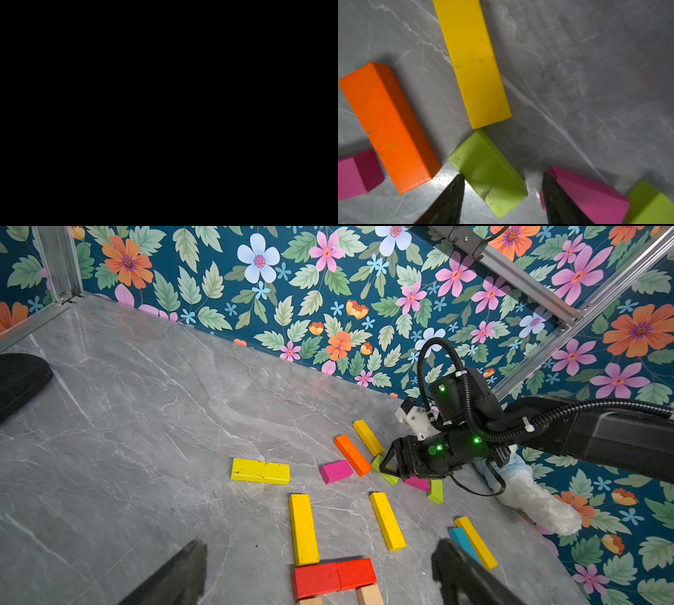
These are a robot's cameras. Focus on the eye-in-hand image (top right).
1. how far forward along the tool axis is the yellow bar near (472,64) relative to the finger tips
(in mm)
About 29 mm
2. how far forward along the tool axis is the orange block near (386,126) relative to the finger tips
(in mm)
About 16 mm
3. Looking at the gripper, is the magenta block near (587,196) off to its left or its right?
Right
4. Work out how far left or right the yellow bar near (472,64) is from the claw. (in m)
Left by 0.019 m
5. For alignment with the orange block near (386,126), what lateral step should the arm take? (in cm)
Left by 8.5 cm
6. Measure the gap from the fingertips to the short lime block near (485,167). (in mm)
About 15 mm
